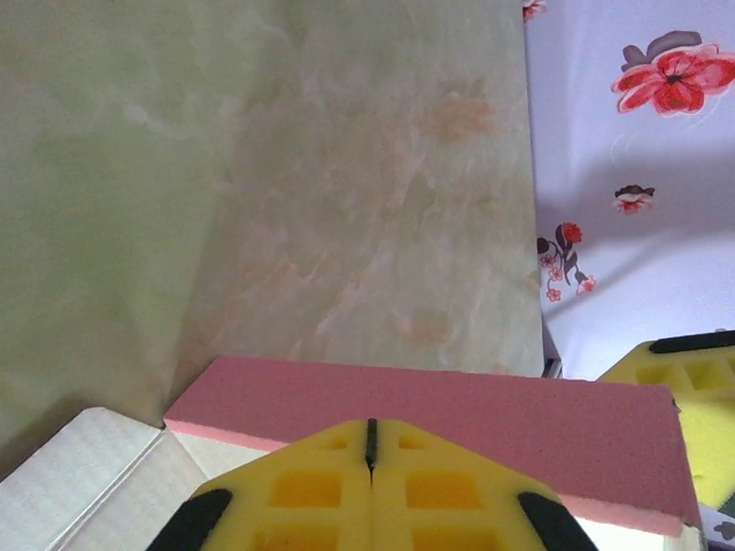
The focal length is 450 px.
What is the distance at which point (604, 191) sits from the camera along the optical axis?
571 mm

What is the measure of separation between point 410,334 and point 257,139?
15.1 cm

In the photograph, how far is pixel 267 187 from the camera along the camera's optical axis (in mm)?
171

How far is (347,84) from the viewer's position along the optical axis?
21.2 centimetres

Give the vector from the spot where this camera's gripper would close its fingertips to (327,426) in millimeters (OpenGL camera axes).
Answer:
(-11, -8, -17)

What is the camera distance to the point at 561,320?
65.6 cm

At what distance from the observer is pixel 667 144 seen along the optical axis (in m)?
0.52

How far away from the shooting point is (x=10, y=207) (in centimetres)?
10.4

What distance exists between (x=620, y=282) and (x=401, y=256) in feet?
1.52

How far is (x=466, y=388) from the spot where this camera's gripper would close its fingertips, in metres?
0.03

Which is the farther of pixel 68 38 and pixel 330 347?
pixel 330 347

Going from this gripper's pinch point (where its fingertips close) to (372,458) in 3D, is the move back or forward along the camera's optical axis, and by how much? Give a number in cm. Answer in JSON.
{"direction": "back", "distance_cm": 2.2}

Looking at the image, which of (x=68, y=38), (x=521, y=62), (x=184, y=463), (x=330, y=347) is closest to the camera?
(x=68, y=38)

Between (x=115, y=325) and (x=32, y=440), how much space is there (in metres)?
0.03

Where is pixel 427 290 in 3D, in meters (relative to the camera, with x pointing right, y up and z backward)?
(0.039, -0.010, -0.290)

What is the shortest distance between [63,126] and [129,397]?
0.245 ft

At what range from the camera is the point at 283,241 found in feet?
0.59

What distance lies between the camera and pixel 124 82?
4.92 inches

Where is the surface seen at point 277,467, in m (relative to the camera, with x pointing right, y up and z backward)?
(-0.014, -0.030, -0.070)

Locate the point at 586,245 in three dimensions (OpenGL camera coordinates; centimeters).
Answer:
(29.5, 4.1, -60.5)

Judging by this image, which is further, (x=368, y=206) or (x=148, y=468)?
(x=368, y=206)

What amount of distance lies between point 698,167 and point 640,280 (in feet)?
0.50

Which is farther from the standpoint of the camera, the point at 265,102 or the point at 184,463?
the point at 265,102

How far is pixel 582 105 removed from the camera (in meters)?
0.55

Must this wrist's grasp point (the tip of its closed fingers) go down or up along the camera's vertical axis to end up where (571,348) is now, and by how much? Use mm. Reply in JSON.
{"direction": "down", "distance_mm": 78}

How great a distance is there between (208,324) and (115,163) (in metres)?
0.06

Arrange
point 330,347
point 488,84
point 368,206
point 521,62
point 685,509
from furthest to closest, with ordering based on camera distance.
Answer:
point 521,62
point 488,84
point 368,206
point 330,347
point 685,509
